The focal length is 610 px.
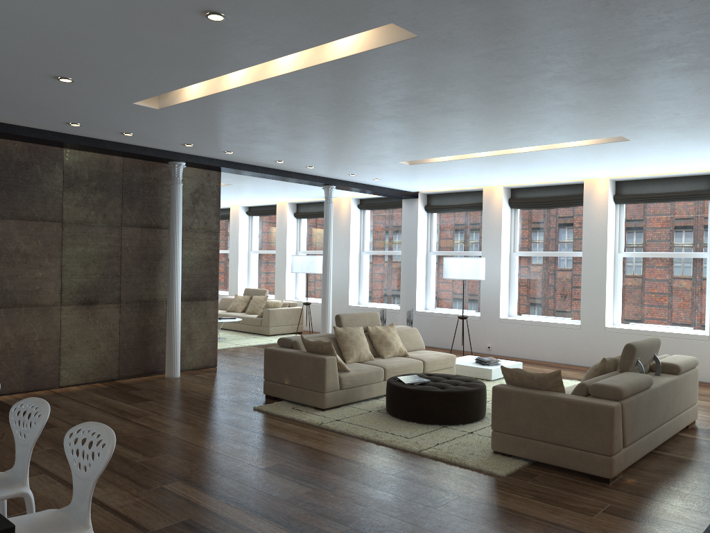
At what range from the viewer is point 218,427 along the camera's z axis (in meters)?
5.86

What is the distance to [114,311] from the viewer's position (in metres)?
7.93

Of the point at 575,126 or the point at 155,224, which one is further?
the point at 155,224

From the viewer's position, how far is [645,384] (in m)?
5.05

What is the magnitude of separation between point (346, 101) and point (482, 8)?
2.15 m

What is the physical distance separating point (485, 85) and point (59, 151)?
5256 millimetres

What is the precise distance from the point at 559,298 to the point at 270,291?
7557 millimetres

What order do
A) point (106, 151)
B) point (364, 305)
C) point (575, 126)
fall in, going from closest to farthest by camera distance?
point (575, 126) < point (106, 151) < point (364, 305)

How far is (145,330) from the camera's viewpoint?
826cm

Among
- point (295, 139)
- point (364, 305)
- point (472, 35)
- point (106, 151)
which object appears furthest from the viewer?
point (364, 305)

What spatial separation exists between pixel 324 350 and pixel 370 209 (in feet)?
23.1

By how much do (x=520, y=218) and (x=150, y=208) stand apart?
637cm

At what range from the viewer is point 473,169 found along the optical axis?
9.01 m

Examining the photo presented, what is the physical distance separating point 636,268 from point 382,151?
478cm

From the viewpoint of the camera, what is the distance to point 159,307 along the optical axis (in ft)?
27.6

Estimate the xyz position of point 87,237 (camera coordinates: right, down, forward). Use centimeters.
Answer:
(-333, -37, 765)

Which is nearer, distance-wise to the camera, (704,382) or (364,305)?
(704,382)

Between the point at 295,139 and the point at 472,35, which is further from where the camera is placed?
the point at 295,139

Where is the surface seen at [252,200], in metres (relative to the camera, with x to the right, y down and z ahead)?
(-2.38, -1.54, 14.28)

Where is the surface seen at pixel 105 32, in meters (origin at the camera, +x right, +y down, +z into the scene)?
(-1.56, -1.46, 3.84)

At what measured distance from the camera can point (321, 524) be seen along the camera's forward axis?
12.3 ft

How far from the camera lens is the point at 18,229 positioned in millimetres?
7056

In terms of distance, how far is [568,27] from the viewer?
3.59 metres
